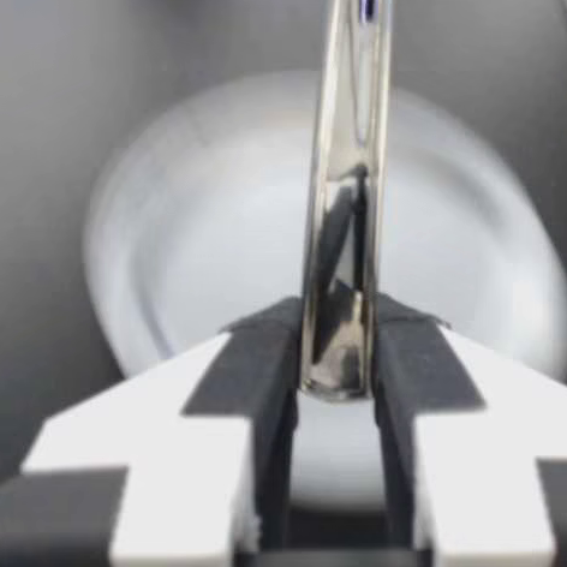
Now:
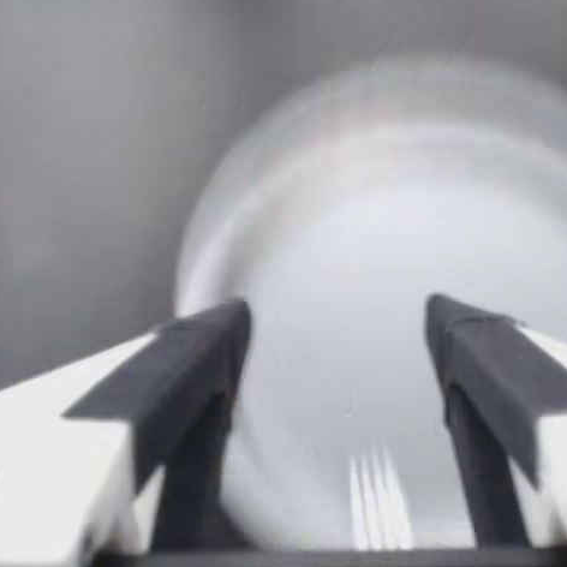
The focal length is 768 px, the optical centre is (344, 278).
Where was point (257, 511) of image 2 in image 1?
[142, 341]
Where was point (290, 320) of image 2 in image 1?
[190, 175]
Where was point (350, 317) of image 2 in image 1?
[248, 182]
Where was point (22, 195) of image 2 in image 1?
out of view
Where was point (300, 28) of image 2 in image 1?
out of view
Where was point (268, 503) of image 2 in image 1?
[153, 336]
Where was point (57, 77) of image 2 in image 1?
out of view
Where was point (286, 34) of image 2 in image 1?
out of view
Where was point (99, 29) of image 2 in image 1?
out of view
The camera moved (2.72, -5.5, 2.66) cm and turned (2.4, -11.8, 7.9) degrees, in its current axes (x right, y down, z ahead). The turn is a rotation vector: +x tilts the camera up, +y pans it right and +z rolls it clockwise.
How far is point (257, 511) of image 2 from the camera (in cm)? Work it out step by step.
In image 1: (142, 341)
Lens distortion: small
Without the rotation = (142, 341) rotated by (-2.4, 11.8, -7.9) degrees = (316, 387)
Disparity in y = 387 - 511 = -124 px
Pixels from centre = 387 - 278 = 109 px
Depth = (focal length × move down - pixels from centre × move ahead) / disparity = (768 × (-5.5) - 109 × 2.66) / (-124) = (-4224 - 289.94) / (-124) = -4513.94 / (-124) = 36.4 cm
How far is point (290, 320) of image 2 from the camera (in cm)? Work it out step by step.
In image 1: (190, 175)
Lens distortion: small
Without the rotation = (190, 175) rotated by (-2.4, 11.8, -7.9) degrees = (340, 220)
Disparity in y = 220 - 320 = -100 px
Pixels from centre = 220 - 278 = -58 px
Depth = (focal length × move down - pixels from centre × move ahead) / disparity = (768 × (-5.5) - (-58) × 2.66) / (-100) = (-4224 - (-154.28)) / (-100) = -4069.72 / (-100) = 40.7 cm
